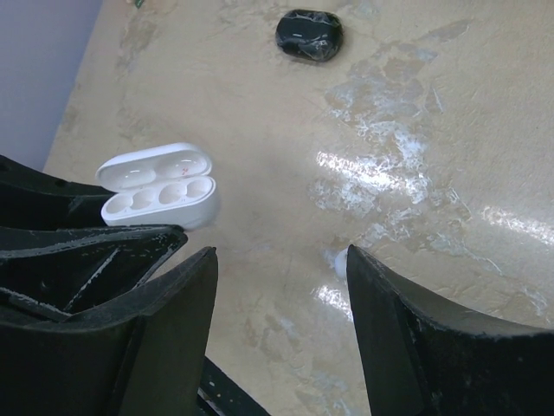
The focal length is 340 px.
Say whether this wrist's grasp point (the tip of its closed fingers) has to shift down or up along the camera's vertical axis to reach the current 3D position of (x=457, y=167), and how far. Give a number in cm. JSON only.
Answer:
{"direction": "up", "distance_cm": 4.9}

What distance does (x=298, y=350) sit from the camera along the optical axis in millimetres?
273

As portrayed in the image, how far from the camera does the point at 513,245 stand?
0.679ft

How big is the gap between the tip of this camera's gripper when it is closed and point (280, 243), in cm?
14.8

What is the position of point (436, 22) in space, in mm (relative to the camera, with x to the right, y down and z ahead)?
(115, -144, 253)

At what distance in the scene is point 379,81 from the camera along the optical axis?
27.1 cm

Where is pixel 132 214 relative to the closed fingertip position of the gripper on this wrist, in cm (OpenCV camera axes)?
(-7.9, -1.7, 3.1)

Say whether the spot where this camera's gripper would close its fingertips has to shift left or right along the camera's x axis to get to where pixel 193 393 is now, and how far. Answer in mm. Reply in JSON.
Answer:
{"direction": "left", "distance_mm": 28}

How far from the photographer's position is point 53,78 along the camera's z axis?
55.7 centimetres

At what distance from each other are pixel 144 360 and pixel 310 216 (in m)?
0.22

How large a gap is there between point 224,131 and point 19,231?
21.7cm

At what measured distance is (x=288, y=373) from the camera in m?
0.28

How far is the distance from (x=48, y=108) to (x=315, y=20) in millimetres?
509

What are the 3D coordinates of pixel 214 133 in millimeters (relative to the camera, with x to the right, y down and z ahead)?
(-74, -84, 363)

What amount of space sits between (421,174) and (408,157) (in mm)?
17

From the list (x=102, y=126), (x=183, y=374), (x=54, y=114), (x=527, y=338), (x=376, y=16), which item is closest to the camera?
(x=527, y=338)

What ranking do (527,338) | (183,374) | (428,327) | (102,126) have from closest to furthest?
(527,338)
(428,327)
(183,374)
(102,126)

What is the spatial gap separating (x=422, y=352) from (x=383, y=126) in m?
0.22

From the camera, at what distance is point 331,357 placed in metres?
0.26

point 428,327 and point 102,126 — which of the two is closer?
point 428,327

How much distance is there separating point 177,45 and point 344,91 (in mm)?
256

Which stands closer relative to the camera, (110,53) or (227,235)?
(227,235)

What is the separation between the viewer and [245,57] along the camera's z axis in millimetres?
356

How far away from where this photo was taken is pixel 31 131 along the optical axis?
561 millimetres

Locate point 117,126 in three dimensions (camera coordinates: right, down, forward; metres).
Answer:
(-0.231, -0.121, 0.470)

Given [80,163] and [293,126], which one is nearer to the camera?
[293,126]

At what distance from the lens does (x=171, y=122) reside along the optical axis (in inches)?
15.95
